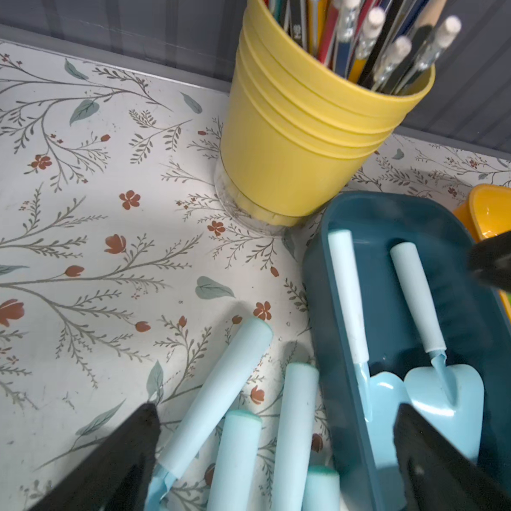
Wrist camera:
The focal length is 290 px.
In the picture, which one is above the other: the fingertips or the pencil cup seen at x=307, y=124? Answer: The pencil cup seen at x=307, y=124
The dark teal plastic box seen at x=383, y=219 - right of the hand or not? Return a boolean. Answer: True
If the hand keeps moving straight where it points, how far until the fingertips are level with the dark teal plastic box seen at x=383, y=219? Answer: Around 20.0 cm
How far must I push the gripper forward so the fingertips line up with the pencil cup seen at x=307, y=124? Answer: Around 10.7 cm
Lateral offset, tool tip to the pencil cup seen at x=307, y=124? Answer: Right: 1.8 cm
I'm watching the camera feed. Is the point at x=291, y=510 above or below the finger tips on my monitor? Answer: Below
